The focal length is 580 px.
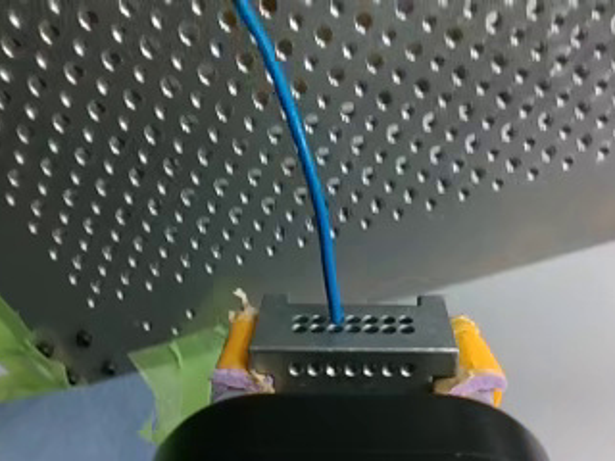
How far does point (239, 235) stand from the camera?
0.35 m

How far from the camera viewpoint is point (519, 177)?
32.7 cm

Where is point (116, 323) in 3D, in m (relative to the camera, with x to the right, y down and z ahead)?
(-0.124, 0.061, 0.387)

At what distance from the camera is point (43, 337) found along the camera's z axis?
39.2cm

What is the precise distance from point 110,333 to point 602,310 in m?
0.34

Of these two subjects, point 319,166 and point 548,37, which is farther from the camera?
point 319,166

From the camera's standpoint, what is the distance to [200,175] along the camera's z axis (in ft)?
1.07

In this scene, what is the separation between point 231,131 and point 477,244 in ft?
0.54

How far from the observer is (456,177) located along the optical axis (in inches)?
12.86

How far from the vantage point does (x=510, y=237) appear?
0.35 m

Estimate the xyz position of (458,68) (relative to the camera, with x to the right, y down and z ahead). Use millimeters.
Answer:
(77, -82, 292)

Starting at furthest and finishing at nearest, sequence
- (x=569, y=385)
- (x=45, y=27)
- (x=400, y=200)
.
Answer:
(x=569, y=385)
(x=400, y=200)
(x=45, y=27)

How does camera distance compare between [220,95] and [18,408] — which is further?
[18,408]

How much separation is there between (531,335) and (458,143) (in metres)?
0.17

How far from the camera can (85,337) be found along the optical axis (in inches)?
15.33

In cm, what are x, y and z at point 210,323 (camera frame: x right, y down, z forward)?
(-6.4, 6.2, 38.8)

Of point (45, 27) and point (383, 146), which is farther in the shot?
point (383, 146)

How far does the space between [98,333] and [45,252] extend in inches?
2.71

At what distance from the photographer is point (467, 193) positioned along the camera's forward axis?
13.18 inches

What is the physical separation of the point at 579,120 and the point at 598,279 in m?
0.12

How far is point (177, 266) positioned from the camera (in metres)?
0.36

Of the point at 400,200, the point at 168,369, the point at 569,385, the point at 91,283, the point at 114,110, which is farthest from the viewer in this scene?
the point at 569,385

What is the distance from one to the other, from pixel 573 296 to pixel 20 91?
1.154ft
